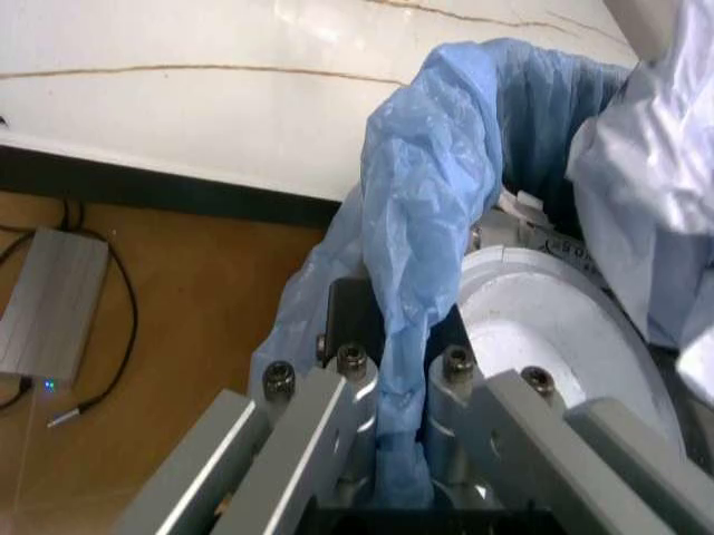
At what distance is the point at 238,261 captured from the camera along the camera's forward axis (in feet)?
3.339

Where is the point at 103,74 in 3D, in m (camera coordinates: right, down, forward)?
(-0.112, -0.066, 0.161)

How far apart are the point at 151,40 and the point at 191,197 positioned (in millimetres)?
62

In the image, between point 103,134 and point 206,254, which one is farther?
point 206,254

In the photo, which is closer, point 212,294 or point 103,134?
point 103,134

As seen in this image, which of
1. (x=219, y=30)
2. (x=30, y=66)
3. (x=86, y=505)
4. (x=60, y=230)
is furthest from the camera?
(x=60, y=230)

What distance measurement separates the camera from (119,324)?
824 millimetres

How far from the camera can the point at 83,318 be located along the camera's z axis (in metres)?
0.763

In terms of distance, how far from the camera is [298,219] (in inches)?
8.27

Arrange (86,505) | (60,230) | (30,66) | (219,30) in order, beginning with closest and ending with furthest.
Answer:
(30,66)
(219,30)
(86,505)
(60,230)

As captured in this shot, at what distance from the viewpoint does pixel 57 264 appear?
77.6 centimetres

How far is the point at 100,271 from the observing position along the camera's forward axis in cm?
81.2

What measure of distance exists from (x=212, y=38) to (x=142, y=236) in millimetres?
862

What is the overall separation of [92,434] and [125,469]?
8.7cm

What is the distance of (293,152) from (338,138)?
3.2 cm

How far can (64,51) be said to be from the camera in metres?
0.156

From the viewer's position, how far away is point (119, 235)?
89.8cm

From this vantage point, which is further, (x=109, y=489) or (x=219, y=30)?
(x=109, y=489)

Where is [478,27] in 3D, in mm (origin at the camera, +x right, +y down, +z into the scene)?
(126, -184, 364)

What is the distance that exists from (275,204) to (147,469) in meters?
0.747

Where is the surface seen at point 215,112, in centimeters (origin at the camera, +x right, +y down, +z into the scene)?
(-6.9, -5.9, 18.1)

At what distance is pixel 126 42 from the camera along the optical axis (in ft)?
0.563

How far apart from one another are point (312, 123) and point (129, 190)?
0.319 ft
